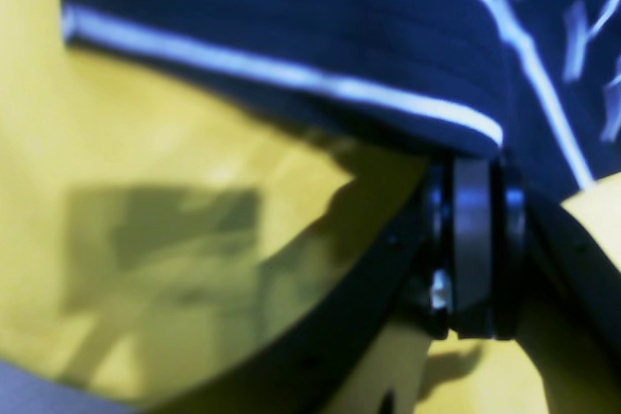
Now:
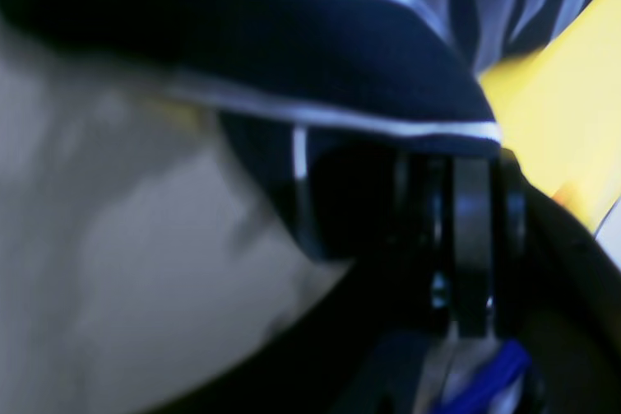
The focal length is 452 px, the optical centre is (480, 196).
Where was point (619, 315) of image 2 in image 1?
on the gripper
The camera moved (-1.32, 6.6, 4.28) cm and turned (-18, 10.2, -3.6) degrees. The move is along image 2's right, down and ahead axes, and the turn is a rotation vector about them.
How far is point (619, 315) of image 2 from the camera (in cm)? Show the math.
Same point in image 1: it moves with the camera, so can't triangulate
Depth by eye ≈ 6.6 cm
